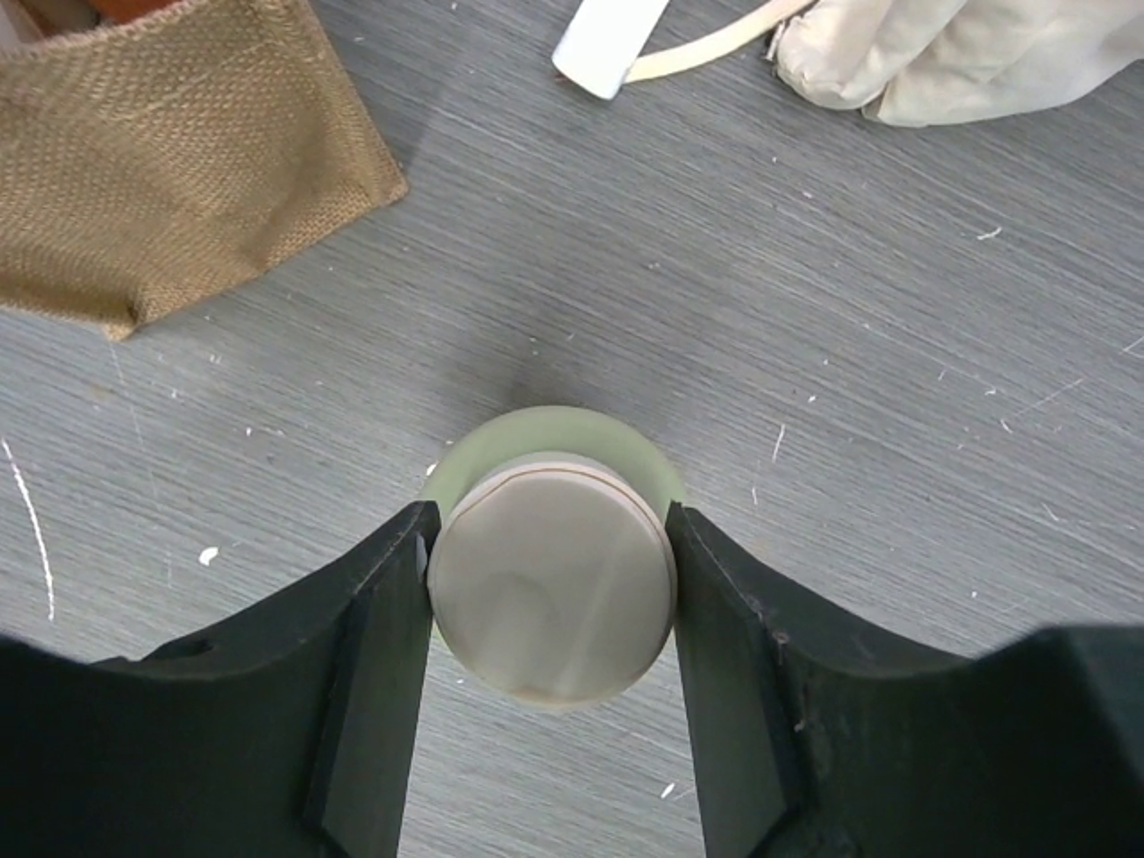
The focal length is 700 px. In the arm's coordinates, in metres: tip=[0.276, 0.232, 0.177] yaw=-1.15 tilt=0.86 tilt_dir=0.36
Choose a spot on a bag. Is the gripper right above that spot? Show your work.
Bag: at (185, 143)
Spot straight below the gripper: (552, 521)
Gap right in the image ~ -0.094 m
Gap up in the image ~ 0.094 m
Image right, in the arm's axes = (cos(yaw), sin(yaw)) = (cos(-1.15), sin(-1.15)) = (0.408, -0.913)
Image up, in the arm's axes = (-sin(yaw), cos(yaw)) = (0.913, 0.408)
Move = gap right * image right + gap up * image up = -0.094 * (0.408, -0.913) + 0.094 * (0.913, 0.408) = (0.047, 0.124) m
Target = tip + move = (0.276, 0.232) + (0.047, 0.124) = (0.323, 0.356) m
Length of the move = sqrt(0.047**2 + 0.124**2) = 0.133 m
Lined up (within 0.02 m)? 0.133 >= 0.02, so no
